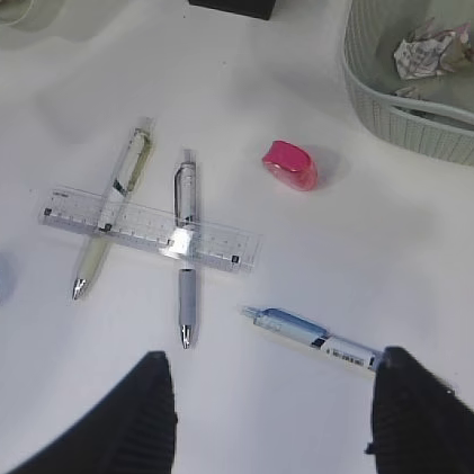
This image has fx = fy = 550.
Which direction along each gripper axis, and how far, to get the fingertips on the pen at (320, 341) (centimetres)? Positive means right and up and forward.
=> [+3.8, -13.7, +21.2]
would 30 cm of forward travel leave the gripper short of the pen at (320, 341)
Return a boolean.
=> false
